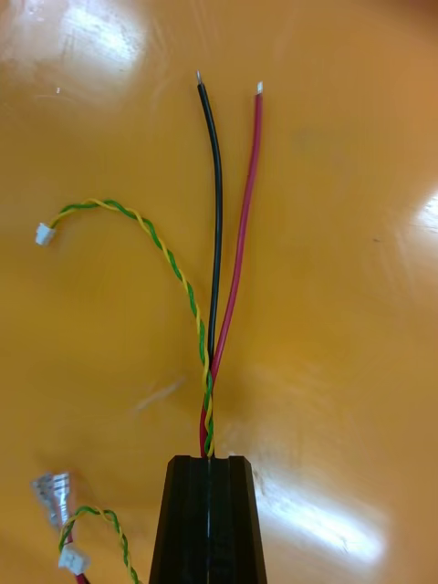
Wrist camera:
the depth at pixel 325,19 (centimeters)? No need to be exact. 9 cm
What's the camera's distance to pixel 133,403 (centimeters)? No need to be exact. 12 cm
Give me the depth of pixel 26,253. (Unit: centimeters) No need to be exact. 11 cm
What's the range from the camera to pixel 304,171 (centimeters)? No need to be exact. 10 cm
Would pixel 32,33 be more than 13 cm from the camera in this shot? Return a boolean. False
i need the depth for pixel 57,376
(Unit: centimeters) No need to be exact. 12 cm
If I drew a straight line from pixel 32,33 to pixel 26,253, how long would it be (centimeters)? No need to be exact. 6 cm
